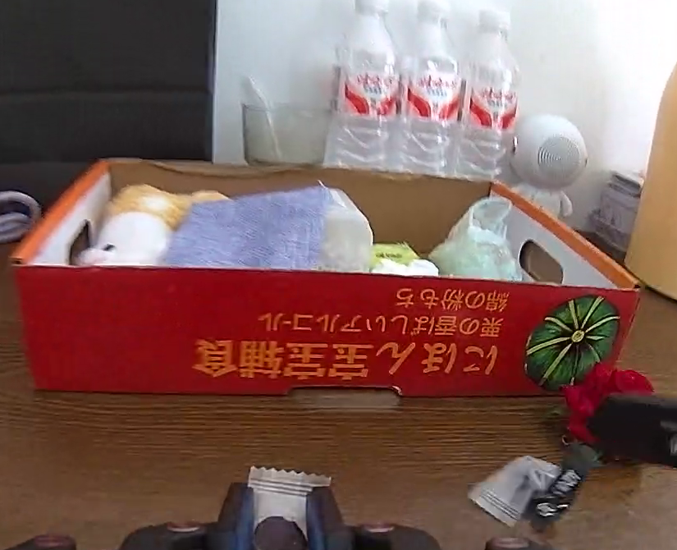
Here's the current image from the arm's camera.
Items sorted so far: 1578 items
- How far would I have to move to get from the red cardboard box at (325, 333) to the spot at (61, 236) in a straight line? I need it in mm.
- 166 mm
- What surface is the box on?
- A brown wood-grain tabletop
- Camera-to-point at (79, 21) range? I need it in mm.
- 451 mm
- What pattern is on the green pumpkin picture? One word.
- Stripes
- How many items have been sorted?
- 1578 items
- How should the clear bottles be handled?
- Grip them gently around the body, since thin plastic can dent and they tip over easily.
